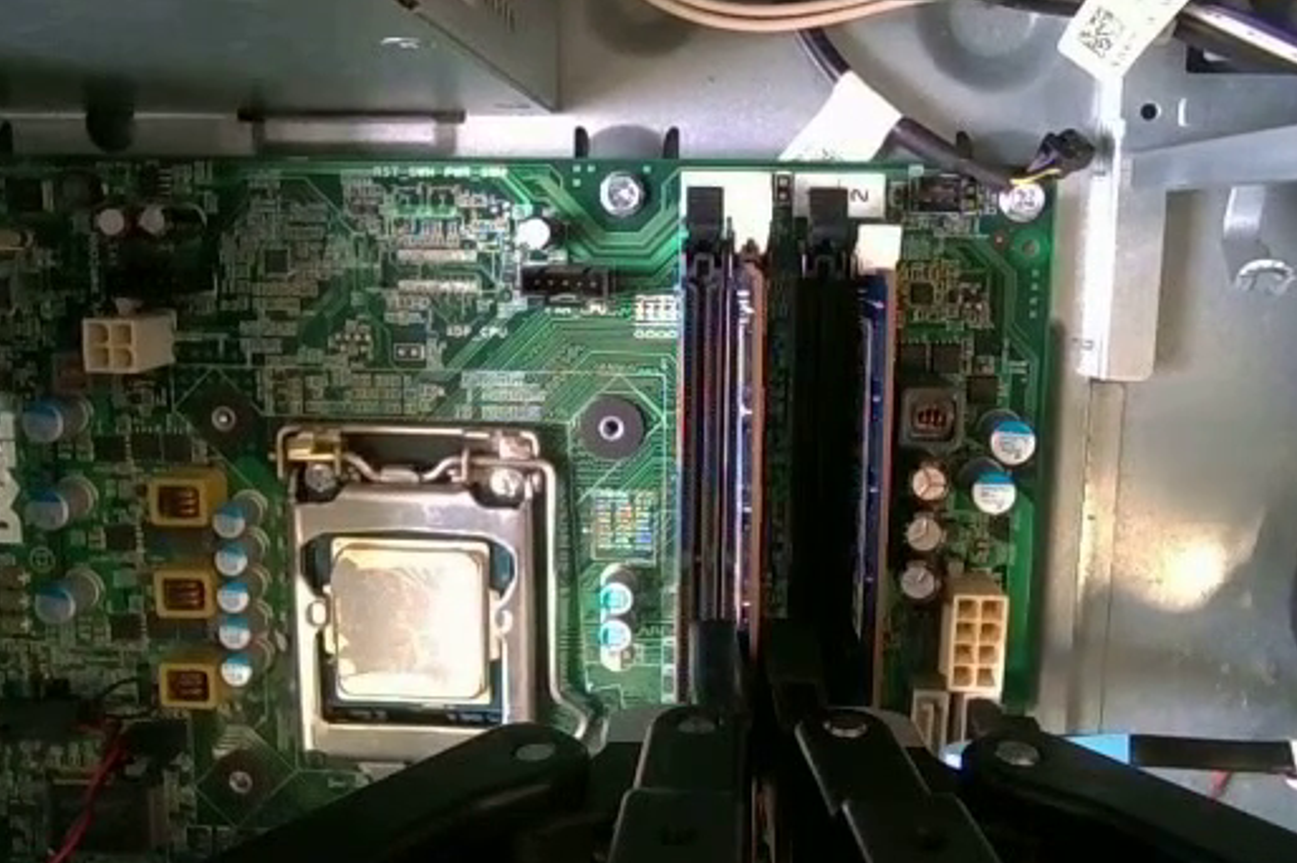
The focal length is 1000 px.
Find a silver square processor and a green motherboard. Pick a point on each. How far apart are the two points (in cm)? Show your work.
Silver square processor: pixel (410, 599), depth ≈ 18.9 cm
Green motherboard: pixel (286, 473), depth ≈ 18.7 cm
Gap across the image ≈ 3.3 cm
Depth gap = 18.9 - 18.7 = 0.2 cm
Total distance = sqrt(gap across the image^2 + depth gap^2) = sqrt(3.3^2 + 0.2^2) = 3.3 cm
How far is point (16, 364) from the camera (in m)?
0.192
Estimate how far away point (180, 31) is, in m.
0.110
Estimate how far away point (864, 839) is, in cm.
8.7
